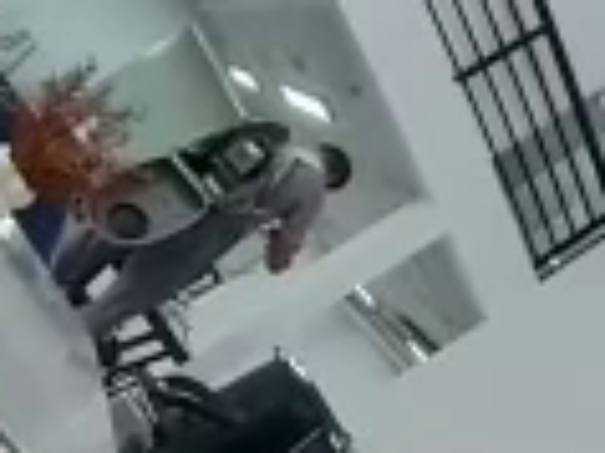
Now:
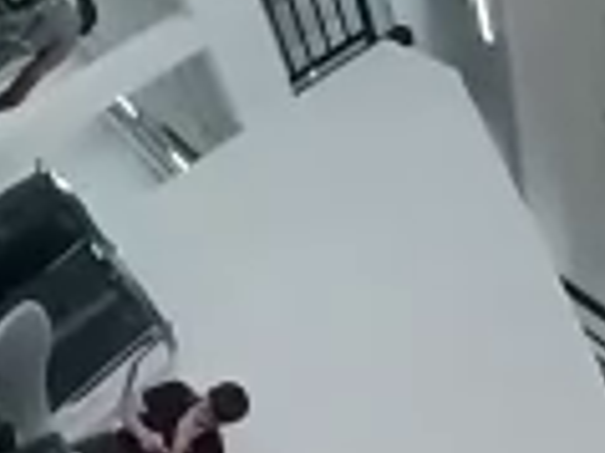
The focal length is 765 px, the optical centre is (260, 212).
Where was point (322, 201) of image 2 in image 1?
[573, 394]
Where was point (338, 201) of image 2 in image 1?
[589, 394]
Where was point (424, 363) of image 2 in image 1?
out of view
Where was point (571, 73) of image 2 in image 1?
out of view
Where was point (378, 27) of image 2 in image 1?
out of view
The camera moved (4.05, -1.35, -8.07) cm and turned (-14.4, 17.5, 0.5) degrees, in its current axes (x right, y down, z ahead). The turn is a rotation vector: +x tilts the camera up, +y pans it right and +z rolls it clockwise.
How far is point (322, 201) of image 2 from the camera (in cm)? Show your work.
Same point in image 1: (573, 394)
Lens distortion: too large to triangulate
Depth ≈ 413.9 cm
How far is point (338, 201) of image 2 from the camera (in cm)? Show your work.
Same point in image 1: (589, 394)
Lens distortion: too large to triangulate
Depth ≈ 411.9 cm
